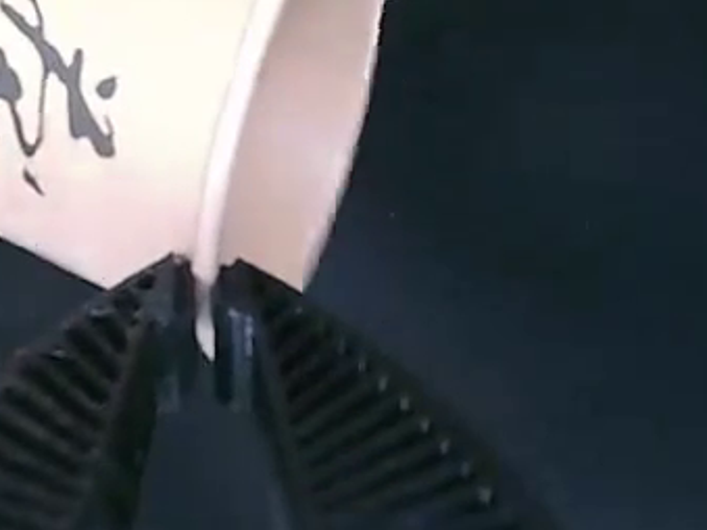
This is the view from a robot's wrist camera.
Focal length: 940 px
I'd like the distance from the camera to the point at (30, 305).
23.0 cm
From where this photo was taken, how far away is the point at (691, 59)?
21.2 cm
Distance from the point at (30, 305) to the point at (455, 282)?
10.5 cm
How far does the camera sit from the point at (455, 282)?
23.8 cm
